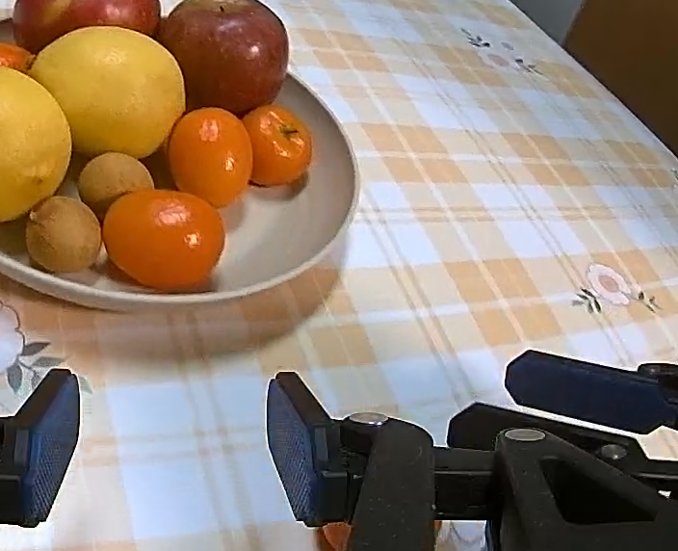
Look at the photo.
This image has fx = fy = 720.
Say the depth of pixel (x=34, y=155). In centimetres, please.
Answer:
It's about 22.8 centimetres away.
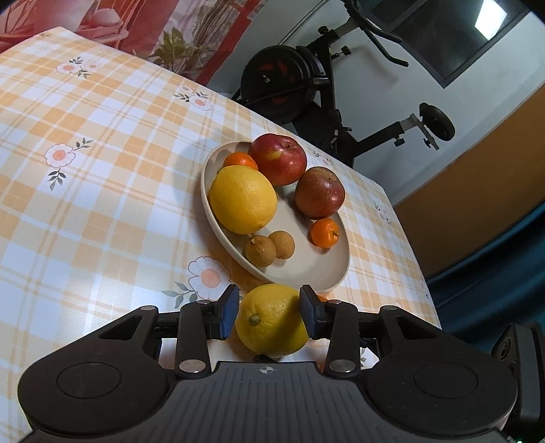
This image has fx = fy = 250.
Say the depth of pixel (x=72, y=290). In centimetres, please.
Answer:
It's about 12.8 centimetres away.
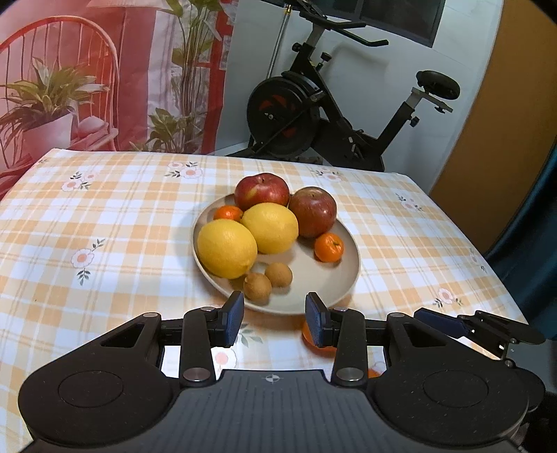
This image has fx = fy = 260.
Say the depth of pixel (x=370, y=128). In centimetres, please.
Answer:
It's about 131.2 centimetres away.
